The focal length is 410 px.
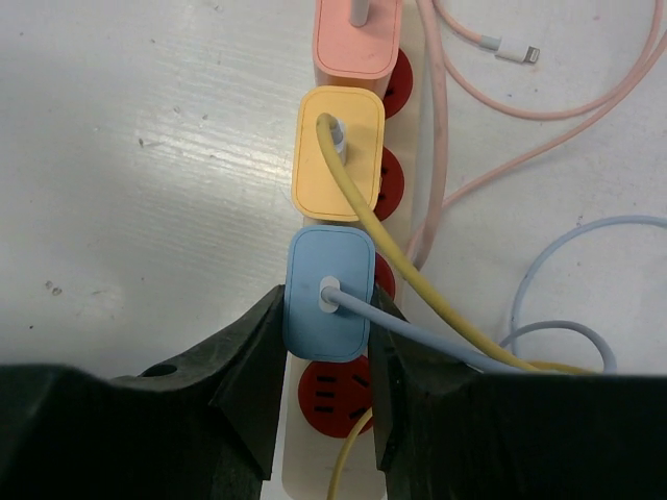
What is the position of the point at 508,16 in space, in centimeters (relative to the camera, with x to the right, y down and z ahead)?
(8.2, -11.4, 20.0)

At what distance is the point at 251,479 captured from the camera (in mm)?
53

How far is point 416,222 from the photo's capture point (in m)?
0.196

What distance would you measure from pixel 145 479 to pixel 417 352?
0.064 m

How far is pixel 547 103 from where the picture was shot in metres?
0.200

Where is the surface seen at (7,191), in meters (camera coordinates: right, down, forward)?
(-0.156, -0.027, 0.189)

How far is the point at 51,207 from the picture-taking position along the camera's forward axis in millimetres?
189

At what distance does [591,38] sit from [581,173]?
0.068 metres

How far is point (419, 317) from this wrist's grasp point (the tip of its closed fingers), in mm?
65

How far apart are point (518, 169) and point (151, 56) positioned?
184 mm

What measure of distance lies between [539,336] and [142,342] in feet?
0.623

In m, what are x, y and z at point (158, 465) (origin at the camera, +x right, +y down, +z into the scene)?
(-0.013, 0.016, 0.029)

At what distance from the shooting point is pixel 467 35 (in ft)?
0.646

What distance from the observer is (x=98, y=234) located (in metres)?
0.190

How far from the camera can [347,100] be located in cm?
12.0

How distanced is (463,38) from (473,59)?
12 millimetres

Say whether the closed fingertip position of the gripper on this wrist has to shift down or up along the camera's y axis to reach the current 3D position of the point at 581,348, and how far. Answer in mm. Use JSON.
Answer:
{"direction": "down", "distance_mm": 31}

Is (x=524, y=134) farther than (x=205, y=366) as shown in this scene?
Yes

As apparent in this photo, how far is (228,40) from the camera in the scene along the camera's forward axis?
194 millimetres

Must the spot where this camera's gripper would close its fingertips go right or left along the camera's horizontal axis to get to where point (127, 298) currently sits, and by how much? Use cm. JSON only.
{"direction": "left", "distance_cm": 9.5}

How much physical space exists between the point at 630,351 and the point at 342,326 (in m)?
0.175

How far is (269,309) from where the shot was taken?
0.374ft

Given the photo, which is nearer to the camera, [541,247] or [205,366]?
[205,366]

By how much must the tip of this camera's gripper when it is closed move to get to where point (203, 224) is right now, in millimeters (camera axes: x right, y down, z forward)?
(-60, -30, 43)
